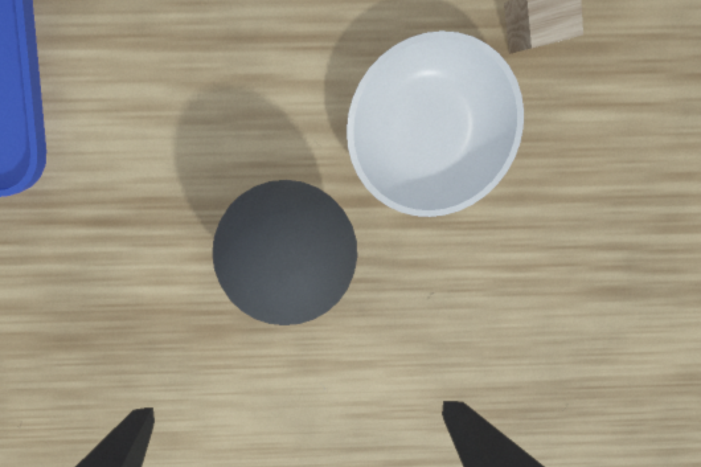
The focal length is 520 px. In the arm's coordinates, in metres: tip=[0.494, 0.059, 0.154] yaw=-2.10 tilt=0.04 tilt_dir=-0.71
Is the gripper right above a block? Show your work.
Block: at (544, 16)
Going straight down, the gripper lands at: (286, 275)
Error right in the picture ≈ 0.114 m
Error up in the picture ≈ 0.099 m
Picture right, in the arm's axes = (cos(yaw), sin(yaw)) = (cos(-2.10), sin(-2.10)) = (-0.505, -0.863)
Picture up, in the arm's axes = (-sin(yaw), cos(yaw)) = (0.863, -0.505)
Move = error right × picture right + error up × picture up = 0.114 × (-0.505, -0.863) + 0.099 × (0.863, -0.505) = (0.028, -0.148) m
Goal = tip + move = (0.494, 0.059) + (0.028, -0.148) = (0.522, -0.089) m
Distance to move = √(0.028² + (-0.148)²) = 0.151 m
Lined up (within 0.02 m)? 0.151 ≥ 0.02, so no
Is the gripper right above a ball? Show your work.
Ball: at (285, 252)
Going straight down, the gripper lands at: (286, 275)
Error right in the picture ≈ -0.001 m
Error up in the picture ≈ 0.009 m
Picture right, in the arm's axes = (cos(yaw), sin(yaw)) = (cos(-2.10), sin(-2.10)) = (-0.505, -0.863)
Picture up, in the arm's axes = (-sin(yaw), cos(yaw)) = (0.863, -0.505)
Move = error right × picture right + error up × picture up = -0.001 × (-0.505, -0.863) + 0.009 × (0.863, -0.505) = (0.008, -0.004) m
Goal = tip + move = (0.494, 0.059) + (0.008, -0.004) = (0.502, 0.055) m
Distance to move = √(0.008² + (-0.004)²) = 0.009 m
Lined up (within 0.02 m)? 0.009 < 0.02, so yes
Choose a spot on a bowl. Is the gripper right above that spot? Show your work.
Bowl: at (435, 123)
Going straight down, the gripper lands at: (286, 275)
Error right in the picture ≈ 0.076 m
Error up in the picture ≈ 0.056 m
Picture right, in the arm's axes = (cos(yaw), sin(yaw)) = (cos(-2.10), sin(-2.10)) = (-0.505, -0.863)
Picture up, in the arm's axes = (-sin(yaw), cos(yaw)) = (0.863, -0.505)
Move = error right × picture right + error up × picture up = 0.076 × (-0.505, -0.863) + 0.056 × (0.863, -0.505) = (0.010, -0.094) m
Goal = tip + move = (0.494, 0.059) + (0.010, -0.094) = (0.504, -0.035) m
Distance to move = √(0.010² + (-0.094)²) = 0.095 m
Lined up (within 0.02 m)? 0.095 ≥ 0.02, so no
